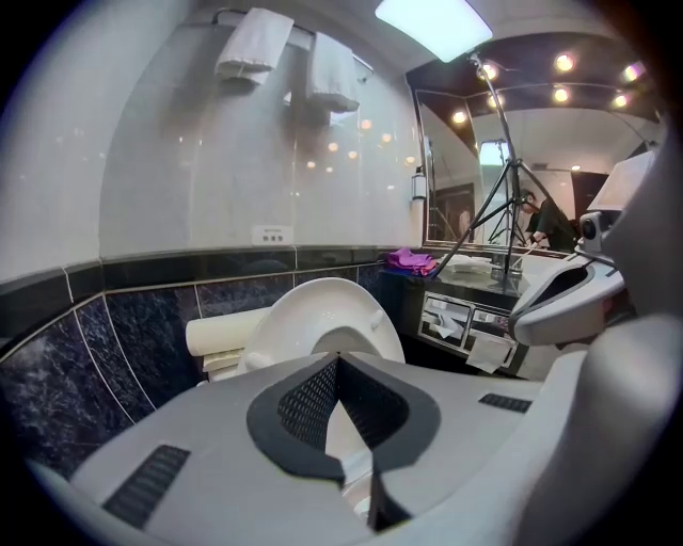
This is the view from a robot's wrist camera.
<question>Distance to point (400, 299) exceeds distance to point (187, 254) by how much?</question>
<answer>Approx. 30.9 centimetres.</answer>
<question>Which is nearest the camera out of point (250, 322) and point (432, 140)?</question>
<answer>Point (250, 322).</answer>
<question>the depth at point (434, 326)?</question>
<answer>Approx. 45.0 centimetres.</answer>
<question>Depth-wise, point (376, 241) or point (242, 333): which comes first?</question>
<answer>Point (242, 333).</answer>
